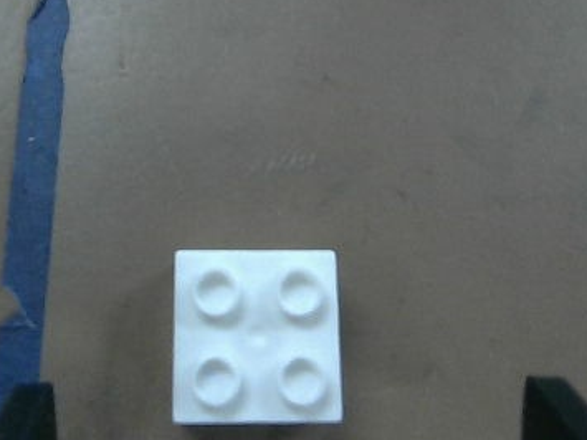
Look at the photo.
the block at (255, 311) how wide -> 1.2 inches
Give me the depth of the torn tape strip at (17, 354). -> 6.4 inches
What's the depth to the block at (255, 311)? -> 5.8 inches
